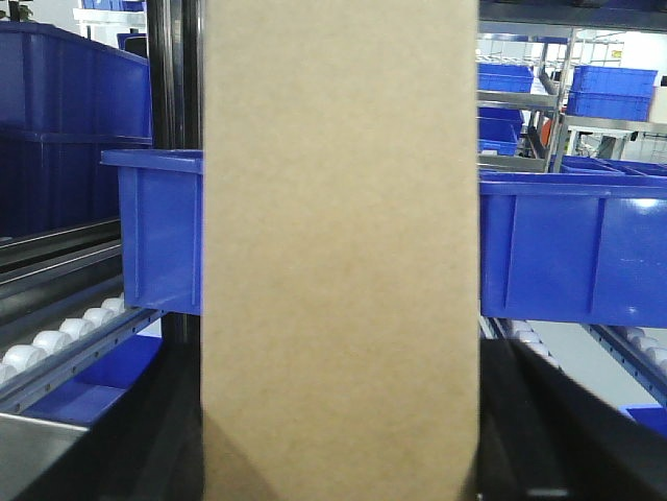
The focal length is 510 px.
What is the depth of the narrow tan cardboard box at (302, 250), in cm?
8.4
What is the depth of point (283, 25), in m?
0.085
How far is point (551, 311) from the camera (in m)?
0.625
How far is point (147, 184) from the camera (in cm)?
54.6
